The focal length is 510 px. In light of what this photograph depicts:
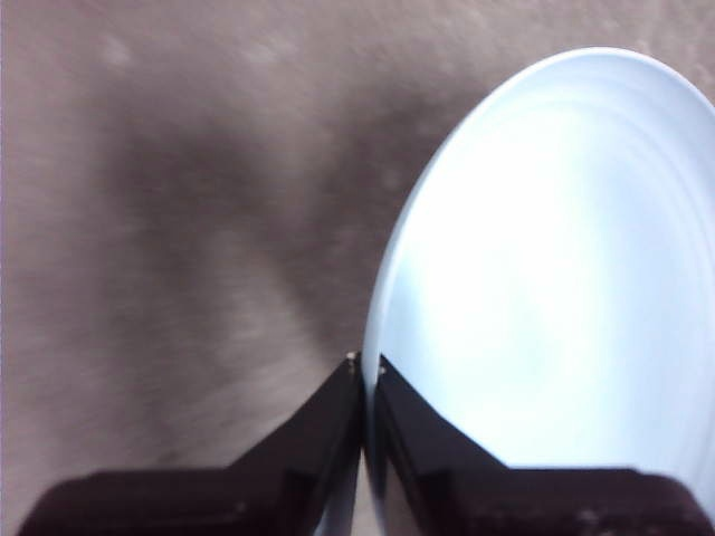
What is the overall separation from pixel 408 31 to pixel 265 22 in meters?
0.083

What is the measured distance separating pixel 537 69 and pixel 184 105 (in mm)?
187

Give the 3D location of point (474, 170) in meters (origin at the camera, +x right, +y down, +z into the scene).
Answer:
(0.034, -0.031, 0.158)

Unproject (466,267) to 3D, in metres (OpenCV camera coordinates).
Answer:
(0.032, 0.000, 0.161)

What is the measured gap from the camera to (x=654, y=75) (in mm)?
169

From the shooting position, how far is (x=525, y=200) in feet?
0.566

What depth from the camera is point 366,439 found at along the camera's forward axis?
12.0 centimetres

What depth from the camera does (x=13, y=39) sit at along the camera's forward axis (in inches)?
10.09

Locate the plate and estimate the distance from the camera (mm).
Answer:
(547, 268), 181 mm

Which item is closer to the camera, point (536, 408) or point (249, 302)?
point (536, 408)

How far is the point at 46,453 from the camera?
22.2 centimetres

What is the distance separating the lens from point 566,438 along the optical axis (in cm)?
18.2

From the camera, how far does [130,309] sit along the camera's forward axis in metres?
0.240

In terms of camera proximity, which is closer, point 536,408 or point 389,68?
point 536,408

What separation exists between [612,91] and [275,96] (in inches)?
6.78

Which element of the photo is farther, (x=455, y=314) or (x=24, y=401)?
(x=24, y=401)

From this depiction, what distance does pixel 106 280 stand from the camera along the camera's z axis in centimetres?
24.1

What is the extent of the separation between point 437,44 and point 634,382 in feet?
0.705
